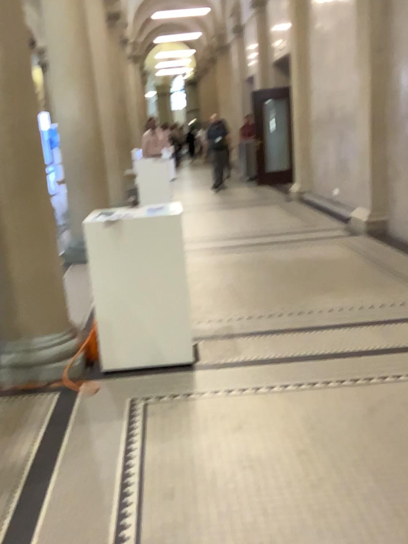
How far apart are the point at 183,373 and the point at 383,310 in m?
1.68

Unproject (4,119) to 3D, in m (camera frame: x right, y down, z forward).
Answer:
(-1.17, -0.89, 3.89)

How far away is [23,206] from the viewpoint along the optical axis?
4019 mm

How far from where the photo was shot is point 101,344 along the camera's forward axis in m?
4.18

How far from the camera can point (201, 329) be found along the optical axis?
4846 millimetres

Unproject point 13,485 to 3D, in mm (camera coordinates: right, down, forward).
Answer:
(-854, 961, 2900)

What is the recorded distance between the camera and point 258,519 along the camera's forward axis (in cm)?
252

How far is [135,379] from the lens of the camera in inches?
162

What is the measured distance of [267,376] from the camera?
402 cm

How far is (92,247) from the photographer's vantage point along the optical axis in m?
4.05

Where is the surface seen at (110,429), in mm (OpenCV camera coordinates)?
(-484, 821, 3399)

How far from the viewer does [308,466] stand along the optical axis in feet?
9.51

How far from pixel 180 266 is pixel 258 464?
1.51 metres

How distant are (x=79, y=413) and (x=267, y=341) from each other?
151cm

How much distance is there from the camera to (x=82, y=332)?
4478mm
